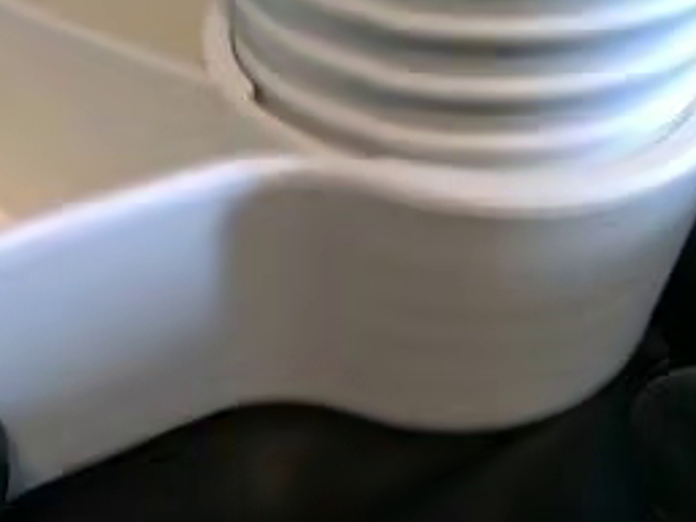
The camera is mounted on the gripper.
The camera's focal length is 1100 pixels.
point-to-point distance the surface at [14, 469]–the surface at [77, 471]: 0.7 centimeters.
lens-to-surface at [77, 471] distance: 10.2 centimeters.
the surface at [667, 104] depth (from camera): 9.8 centimeters.
range to the surface at [594, 25]: 8.8 centimeters.
the surface at [296, 31] distance from lens: 9.4 centimeters.
